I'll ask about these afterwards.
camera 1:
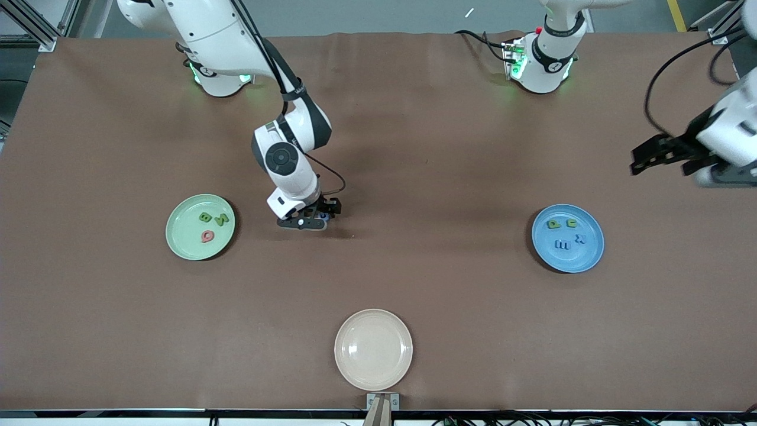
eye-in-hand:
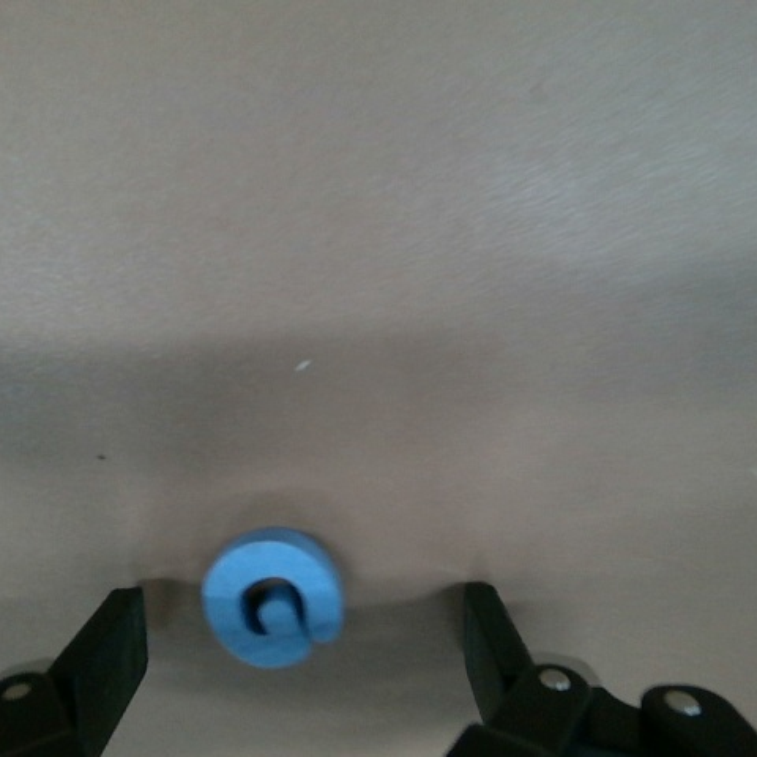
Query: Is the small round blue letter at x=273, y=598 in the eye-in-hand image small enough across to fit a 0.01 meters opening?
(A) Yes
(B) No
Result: (B)
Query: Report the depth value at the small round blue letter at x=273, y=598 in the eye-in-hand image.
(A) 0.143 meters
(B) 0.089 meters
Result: (A)
